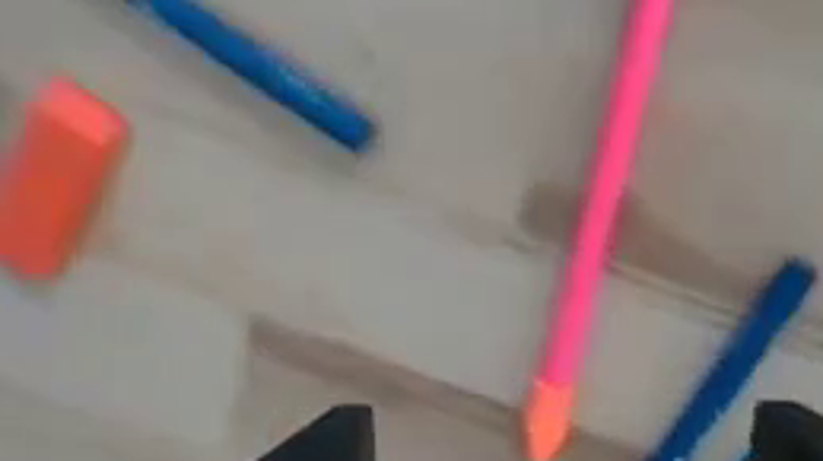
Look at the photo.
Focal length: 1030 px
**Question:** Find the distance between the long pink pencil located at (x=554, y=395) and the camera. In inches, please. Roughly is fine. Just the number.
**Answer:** 10

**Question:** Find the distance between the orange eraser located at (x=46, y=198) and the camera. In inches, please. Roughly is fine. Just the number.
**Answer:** 10

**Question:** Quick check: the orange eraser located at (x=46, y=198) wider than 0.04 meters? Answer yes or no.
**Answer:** no

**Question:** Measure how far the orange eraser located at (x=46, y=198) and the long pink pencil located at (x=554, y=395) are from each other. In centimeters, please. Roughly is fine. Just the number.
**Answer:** 13

